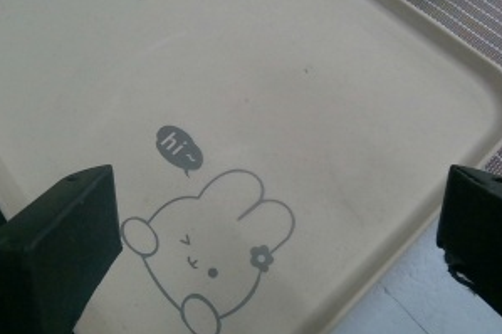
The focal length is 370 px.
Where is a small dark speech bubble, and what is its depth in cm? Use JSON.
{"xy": [178, 150], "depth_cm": 19.8}
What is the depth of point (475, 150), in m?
0.206
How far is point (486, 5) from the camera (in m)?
0.269
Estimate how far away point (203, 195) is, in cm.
18.6
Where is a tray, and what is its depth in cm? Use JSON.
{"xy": [281, 104], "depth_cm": 21.5}
